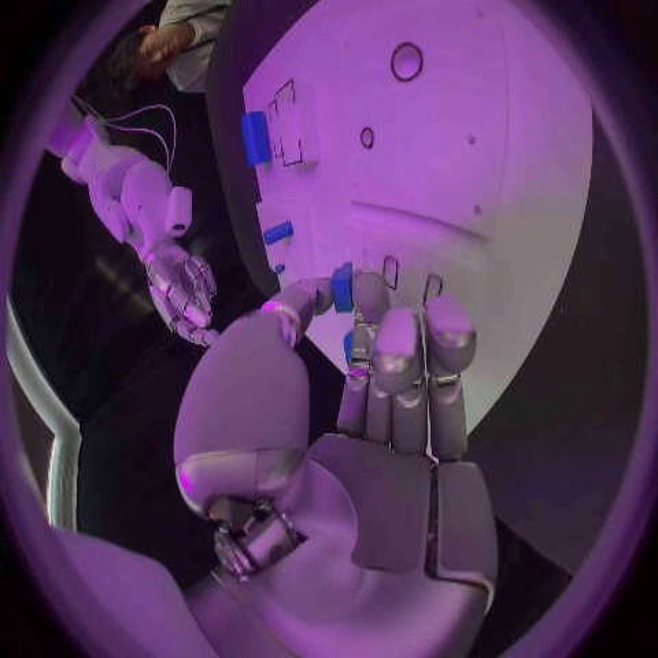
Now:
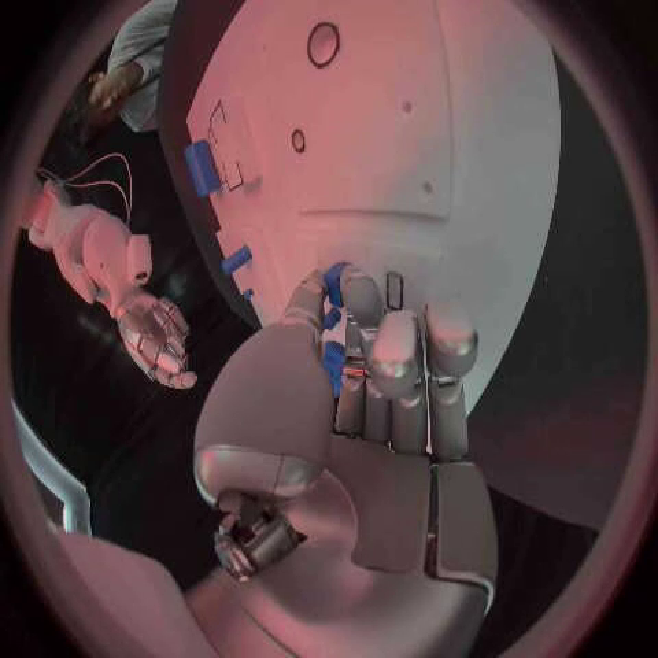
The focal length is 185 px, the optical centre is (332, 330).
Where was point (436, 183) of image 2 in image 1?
[484, 208]
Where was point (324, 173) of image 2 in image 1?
[386, 173]
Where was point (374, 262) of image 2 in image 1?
[418, 263]
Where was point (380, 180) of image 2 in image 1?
[437, 193]
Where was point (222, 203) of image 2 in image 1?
[270, 176]
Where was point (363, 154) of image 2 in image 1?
[426, 167]
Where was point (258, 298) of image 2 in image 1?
[289, 274]
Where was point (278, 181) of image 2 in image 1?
[337, 168]
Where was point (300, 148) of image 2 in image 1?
[368, 145]
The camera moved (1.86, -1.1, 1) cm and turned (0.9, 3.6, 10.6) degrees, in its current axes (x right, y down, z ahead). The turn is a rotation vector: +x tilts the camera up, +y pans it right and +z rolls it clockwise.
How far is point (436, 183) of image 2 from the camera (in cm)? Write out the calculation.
In image 1: (484, 208)
Lens distortion: too large to triangulate
Depth ≈ 6.5 cm
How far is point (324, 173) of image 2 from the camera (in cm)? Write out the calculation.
In image 1: (386, 173)
Lens distortion: too large to triangulate
Depth ≈ 9.7 cm
